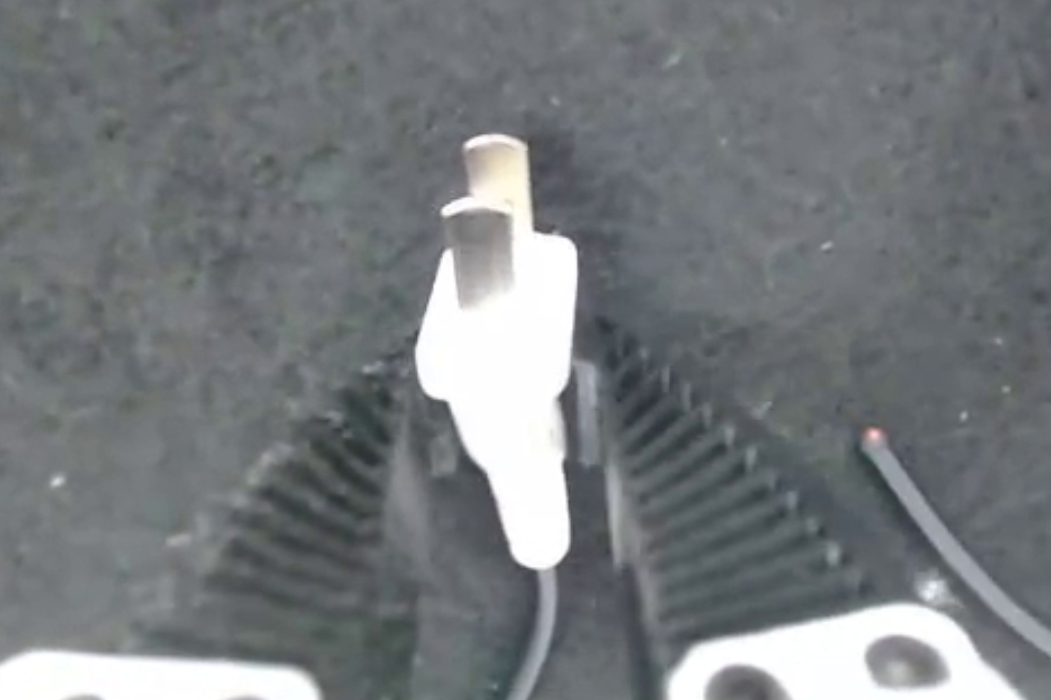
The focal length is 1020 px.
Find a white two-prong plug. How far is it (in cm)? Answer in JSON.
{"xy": [495, 339], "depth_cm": 10.3}
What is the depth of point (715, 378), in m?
0.126
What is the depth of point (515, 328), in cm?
10.4
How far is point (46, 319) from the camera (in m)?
0.113
